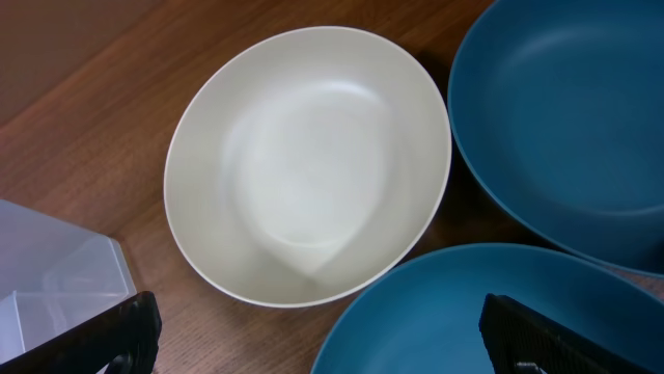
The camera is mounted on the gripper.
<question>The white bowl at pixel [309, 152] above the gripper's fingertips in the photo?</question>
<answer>Yes.</answer>
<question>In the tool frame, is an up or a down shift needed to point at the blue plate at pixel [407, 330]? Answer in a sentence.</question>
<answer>Go down.</answer>
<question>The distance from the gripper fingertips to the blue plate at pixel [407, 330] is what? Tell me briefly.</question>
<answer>About 133 mm.</answer>
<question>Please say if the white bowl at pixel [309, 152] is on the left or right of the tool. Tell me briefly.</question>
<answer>Left for the white bowl.</answer>
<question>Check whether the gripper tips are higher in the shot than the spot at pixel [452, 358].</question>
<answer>Yes.</answer>
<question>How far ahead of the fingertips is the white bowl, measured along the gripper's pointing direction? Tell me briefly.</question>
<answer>191 mm.</answer>
